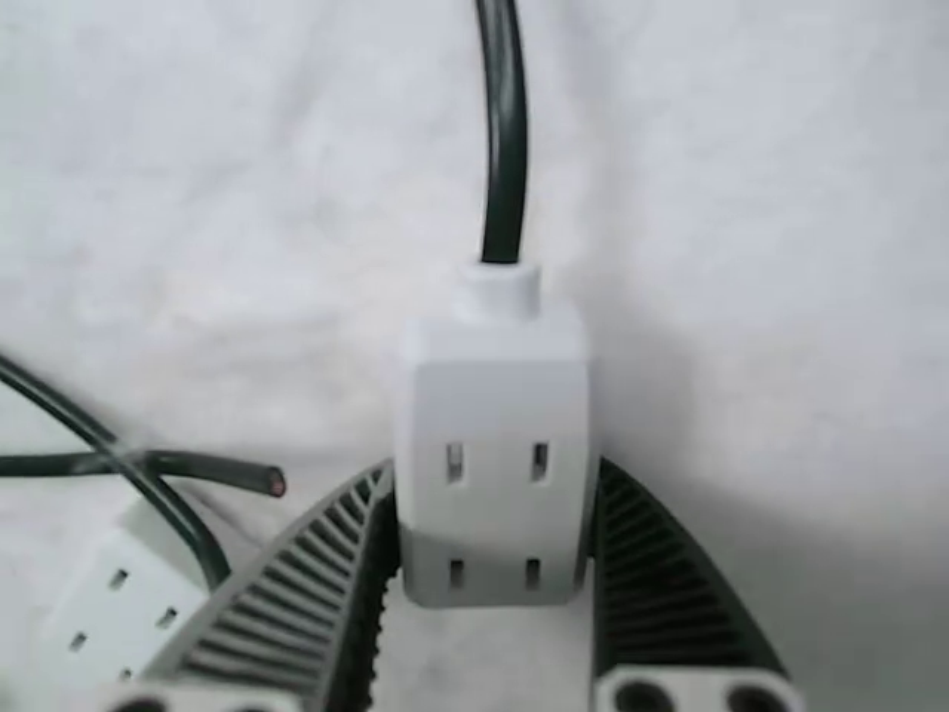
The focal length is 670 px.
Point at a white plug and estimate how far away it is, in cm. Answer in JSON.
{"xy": [496, 459], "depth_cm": 10.3}
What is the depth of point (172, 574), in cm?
15.1
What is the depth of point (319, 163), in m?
0.129
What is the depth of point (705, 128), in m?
0.113
